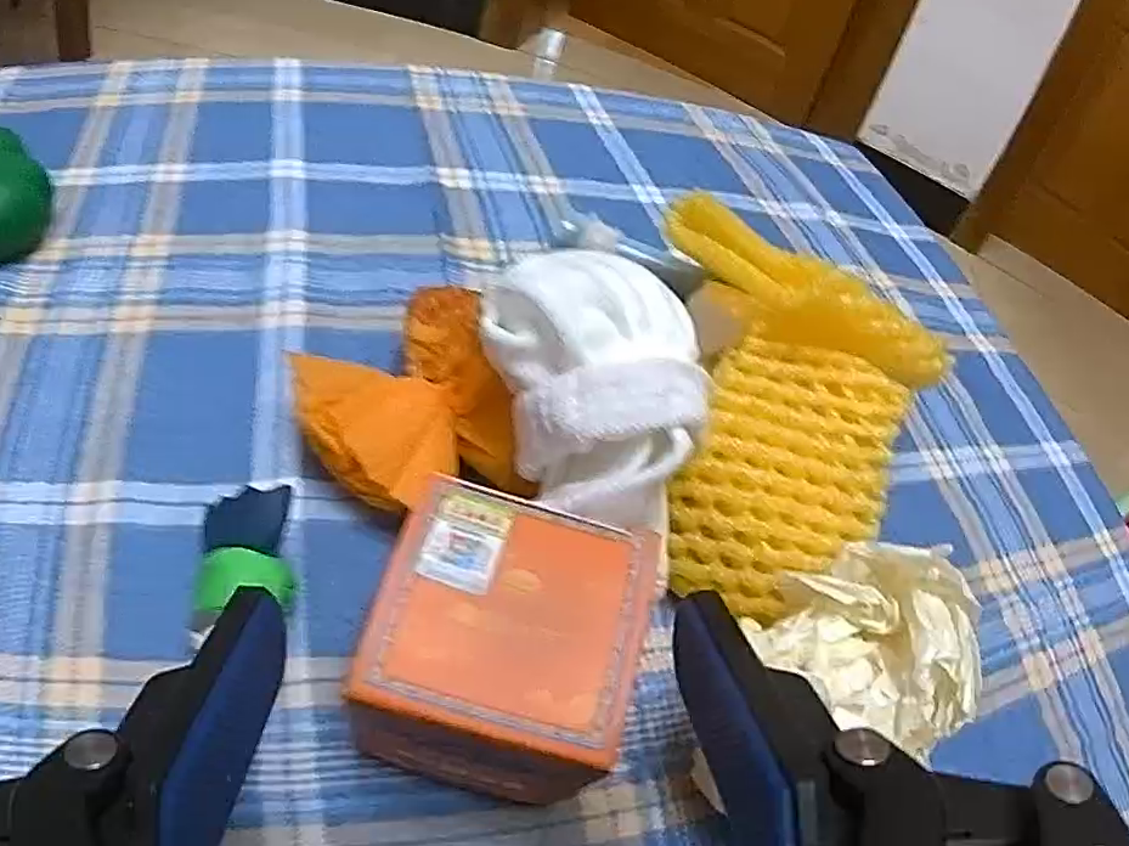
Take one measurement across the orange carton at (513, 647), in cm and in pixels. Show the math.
Real span: about 4.3 cm
Opposite edges: (372, 609), (633, 680)
Span in the image = sqrt((633 - 372)^2 + (680 - 609)^2) = 270 px
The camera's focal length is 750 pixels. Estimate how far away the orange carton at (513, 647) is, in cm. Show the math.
Depth = focal length * real span / span in the image = 750 * 4.3 / 270 = 11.9 cm
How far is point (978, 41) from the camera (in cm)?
130.4
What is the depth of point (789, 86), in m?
1.79
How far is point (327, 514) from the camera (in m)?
0.18
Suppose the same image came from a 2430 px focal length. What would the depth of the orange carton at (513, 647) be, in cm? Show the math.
Depth = focal length * real span / span in the image = 2430 * 4.3 / 270 = 38.7 cm
